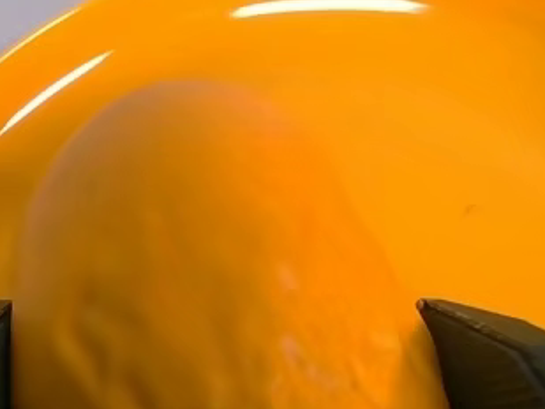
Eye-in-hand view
Could you work out the distance between pixel [71, 108] and the yellow plate seen at [335, 11]?
a. 0.07 metres b. 0.04 metres c. 0.03 metres
a.
Could you work out the distance between pixel [74, 97] and pixel [291, 157]?
a. 0.06 metres b. 0.09 metres c. 0.04 metres
b.
Could you work out the distance between pixel [37, 81] and pixel [276, 178]?
a. 0.19 metres b. 0.09 metres
b.
Could you work out the distance between pixel [205, 113] and pixel [133, 404]?
a. 0.04 metres b. 0.02 metres c. 0.08 metres
a.
which of pixel [291, 157] and pixel [74, 97] does the camera see from farther away
a. pixel [74, 97] b. pixel [291, 157]
a.
checking depth order, the yellow plate seen at [335, 11] or pixel [37, 81] nearer the camera?
a. pixel [37, 81] b. the yellow plate seen at [335, 11]
a.
Determine whether pixel [133, 404] or pixel [71, 108] is closer to the camera.
a. pixel [71, 108] b. pixel [133, 404]
b.
